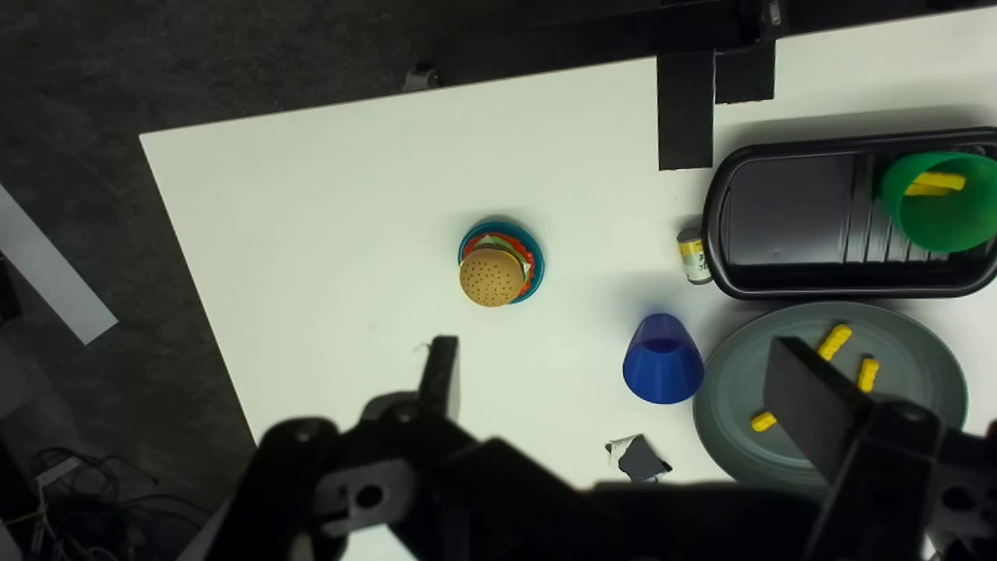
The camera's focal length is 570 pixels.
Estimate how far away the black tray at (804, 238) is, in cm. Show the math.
Actual size ≈ 15.2 cm
Edge pixels: (849, 138), (850, 296)
Size in pixels = sqrt((850 - 849)^2 + (296 - 138)^2) = 158 px
Distance = focal length * actual size / size in pixels = 570 * 15.2 / 158 = 54.8 cm
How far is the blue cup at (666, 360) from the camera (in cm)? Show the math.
Actual size ≈ 8.4 cm
Edge pixels: (647, 400), (683, 327)
Size in pixels = sqrt((683 - 647)^2 + (400 - 327)^2) = 81 px
Distance = focal length * actual size / size in pixels = 570 * 8.4 / 81 = 59.1 cm
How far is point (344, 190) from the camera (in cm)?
66.6
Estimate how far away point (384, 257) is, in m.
0.69
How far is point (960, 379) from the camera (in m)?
0.54
